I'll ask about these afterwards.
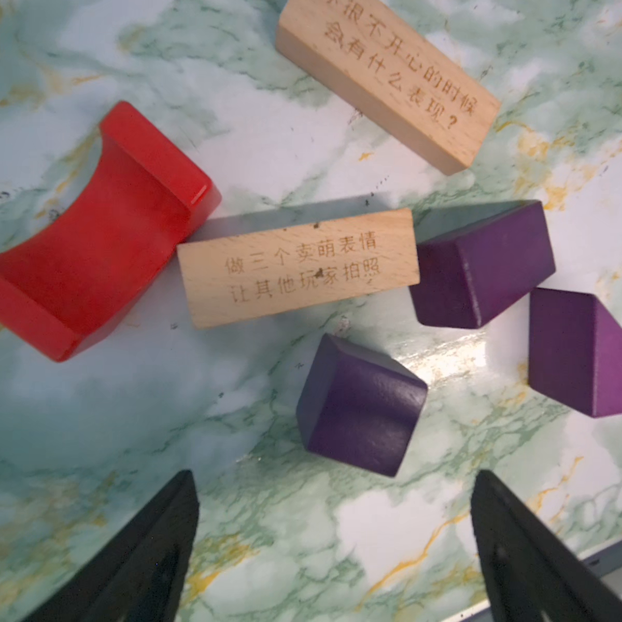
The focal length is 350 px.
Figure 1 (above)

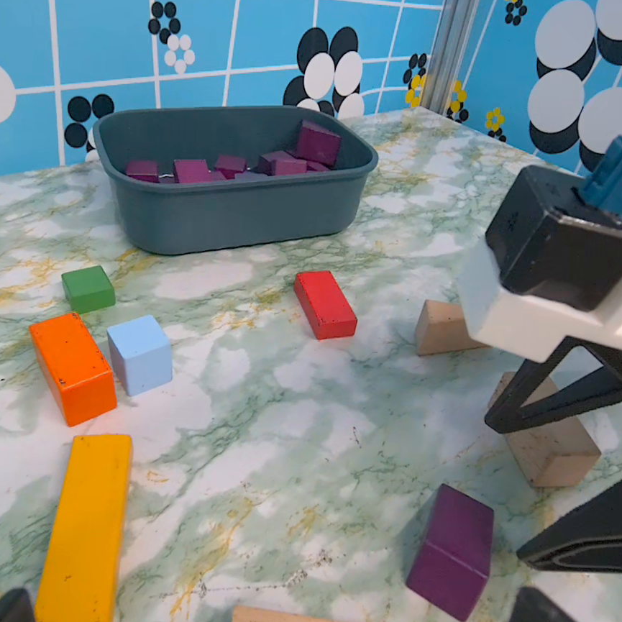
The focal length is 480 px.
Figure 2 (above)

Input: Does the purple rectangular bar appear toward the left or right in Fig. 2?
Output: left
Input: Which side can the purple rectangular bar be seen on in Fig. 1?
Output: right
